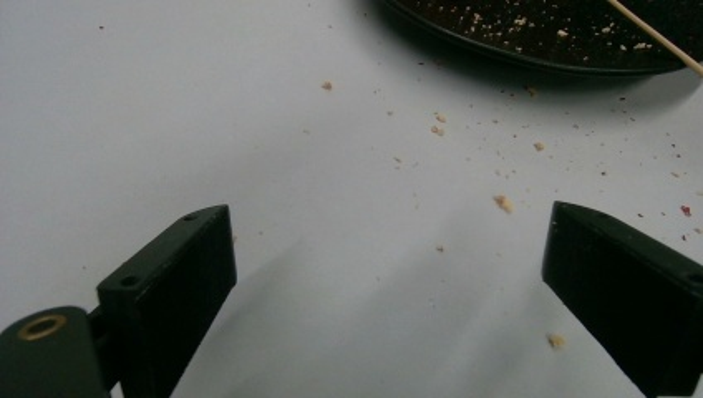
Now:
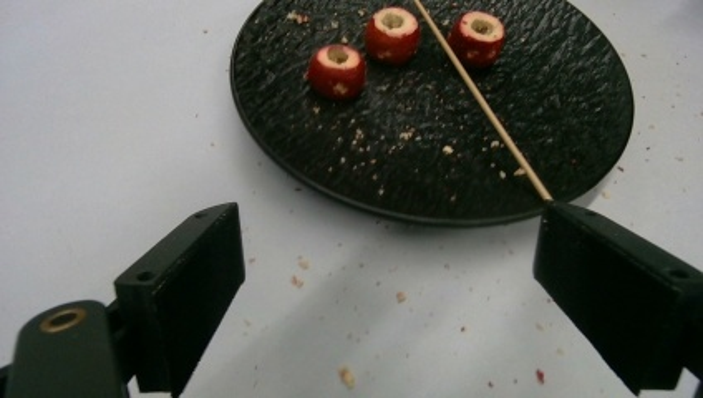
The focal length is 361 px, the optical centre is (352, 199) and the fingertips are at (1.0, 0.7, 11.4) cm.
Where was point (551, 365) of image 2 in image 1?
[692, 203]
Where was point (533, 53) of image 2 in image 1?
out of view
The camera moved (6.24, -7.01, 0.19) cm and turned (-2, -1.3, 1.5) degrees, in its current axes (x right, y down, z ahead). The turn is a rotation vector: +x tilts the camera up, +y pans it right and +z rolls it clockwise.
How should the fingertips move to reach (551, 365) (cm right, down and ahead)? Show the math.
Same point in image 1: (692, 203)
Lens distortion: small
With the camera's turn undone = (692, 203) rotated by (2, 1.3, -1.5) degrees = (708, 181)
Disparity in y = 181 − 365 = -184 px
Pixels from centre = 181 − 199 = -18 px
Depth = (focal length × move down − pixels from centre × move ahead) ÷ disparity = (361 × (-7.01) − (-18) × 0.19) ÷ (-184) = (-2530.61 − (-3.42)) ÷ (-184) = -2527.19 ÷ (-184) = 13.7 cm
Right of the camera = (x − centre x) × depth ÷ focal length = (551 − 352) × 13.7 ÷ 361 = 7.6 cm
Down from the camera = (y − centre y) × depth ÷ focal length = (365 − 199) × 13.7 ÷ 361 = 6.3 cm
Offset = (right, down, depth) − fingertips = (7.6, 6.3, 13.7) − (1.0, 0.7, 11.4) = (6.6, 5.6, 2.3) cm
Is that point where the fingertips would close? no
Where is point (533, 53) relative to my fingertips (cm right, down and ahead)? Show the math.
Same point in image 1: out of view, so can't triangulate
Depth ≈ 21.0 cm
Right of the camera = (x − centre x) × depth ÷ focal length = (533 − 352) × 21.0 ÷ 361 = 10.5 cm
Down from the camera = (y − centre y) × depth ÷ focal length = (53 − 199) × 21.0 ÷ 361 = -8.5 cm
Offset = (right, down, depth) − fingertips = (10.5, -8.5, 21.0) − (1.0, 0.7, 11.4) = (9.5, -9.2, 9.6) cm
Is that point where the fingertips would close? no
